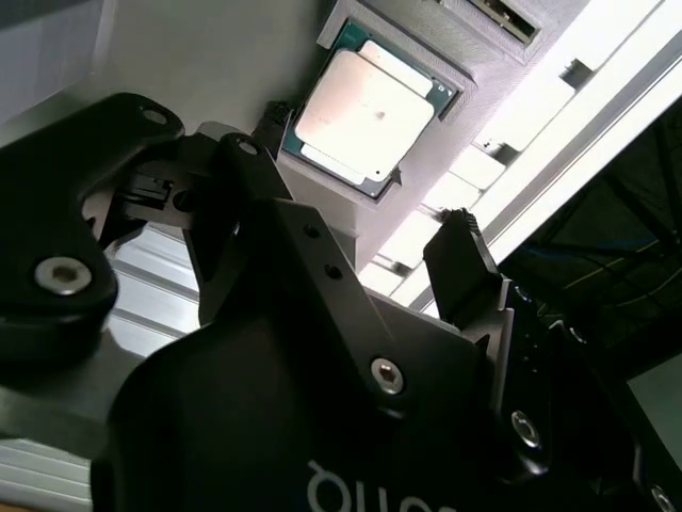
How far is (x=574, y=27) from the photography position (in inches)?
6.08

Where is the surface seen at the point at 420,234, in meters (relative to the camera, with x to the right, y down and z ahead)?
(0.042, -0.010, 0.216)

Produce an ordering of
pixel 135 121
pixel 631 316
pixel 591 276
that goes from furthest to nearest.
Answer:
pixel 631 316, pixel 591 276, pixel 135 121

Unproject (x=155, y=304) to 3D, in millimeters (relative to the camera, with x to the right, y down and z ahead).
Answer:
(-110, 30, 253)

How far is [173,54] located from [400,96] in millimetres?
86

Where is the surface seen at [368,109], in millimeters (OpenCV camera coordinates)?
(11, -53, 155)

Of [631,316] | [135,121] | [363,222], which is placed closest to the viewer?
[135,121]

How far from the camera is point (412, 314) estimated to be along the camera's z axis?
0.098 m

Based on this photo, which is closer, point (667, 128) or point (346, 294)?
point (346, 294)

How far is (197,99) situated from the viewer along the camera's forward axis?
0.168m

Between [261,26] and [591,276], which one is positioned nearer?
[261,26]

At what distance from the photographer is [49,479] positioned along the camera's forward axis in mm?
417

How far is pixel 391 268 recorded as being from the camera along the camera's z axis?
0.757ft

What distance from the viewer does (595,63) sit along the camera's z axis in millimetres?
162

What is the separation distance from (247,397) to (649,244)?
1422 millimetres

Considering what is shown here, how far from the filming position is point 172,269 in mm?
235

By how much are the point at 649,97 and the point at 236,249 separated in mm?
175

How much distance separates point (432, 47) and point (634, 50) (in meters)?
0.079

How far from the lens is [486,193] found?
0.200 meters

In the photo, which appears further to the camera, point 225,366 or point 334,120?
point 334,120

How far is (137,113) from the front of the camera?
0.319 feet

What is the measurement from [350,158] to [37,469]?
45.2 cm

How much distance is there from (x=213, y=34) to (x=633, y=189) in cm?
122.3
